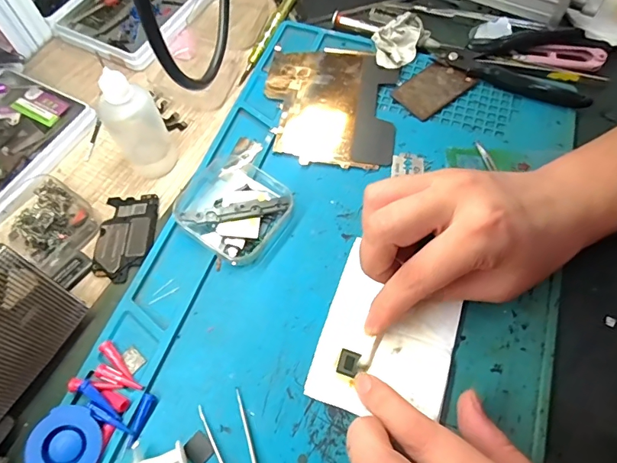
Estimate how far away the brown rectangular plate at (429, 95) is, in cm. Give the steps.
Edge pixels: (408, 111), (463, 72)
Actual size ≈ 5.3 cm
Apparent size = √((463 − 408)² + (111 − 72)²) = 67 px
Focal length ≈ 430 px
Distance from the camera = focal length × actual size ÷ apparent size = 430 × 5.3 ÷ 67 = 34.0 cm
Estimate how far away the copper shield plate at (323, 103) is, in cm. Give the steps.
Edge pixels: (265, 82), (396, 82)
Actual size ≈ 10.1 cm
Apparent size = 396 − 265 = 131 px
Distance from the camera = focal length × actual size ÷ apparent size = 430 × 10.1 ÷ 131 = 33.2 cm
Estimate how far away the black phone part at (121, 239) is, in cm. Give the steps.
Edge pixels: (141, 195), (118, 283)
Actual size ≈ 6.0 cm
Apparent size = √((141 − 118)² + (283 − 195)²) = 91 px
Distance from the camera = focal length × actual size ÷ apparent size = 430 × 6.0 ÷ 91 = 28.4 cm
